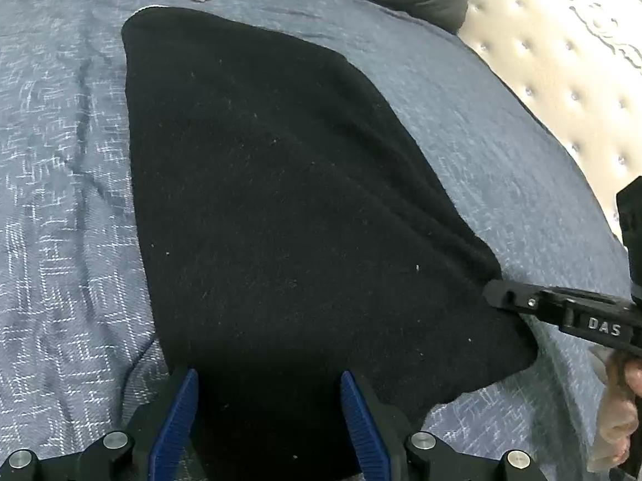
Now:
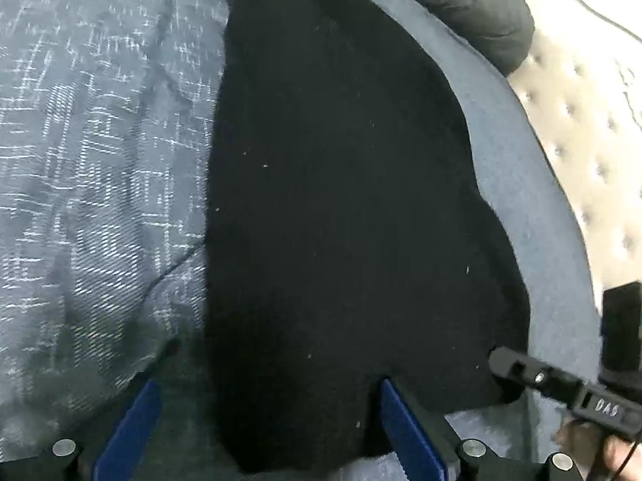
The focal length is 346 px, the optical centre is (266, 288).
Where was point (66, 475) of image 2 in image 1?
on the gripper
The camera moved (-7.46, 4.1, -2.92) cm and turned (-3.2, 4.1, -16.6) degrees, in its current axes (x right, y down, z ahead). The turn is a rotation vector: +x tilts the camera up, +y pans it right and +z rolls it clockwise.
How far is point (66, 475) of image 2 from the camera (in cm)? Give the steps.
In image 1: it moves with the camera, so can't triangulate
Depth ≈ 6.4 cm
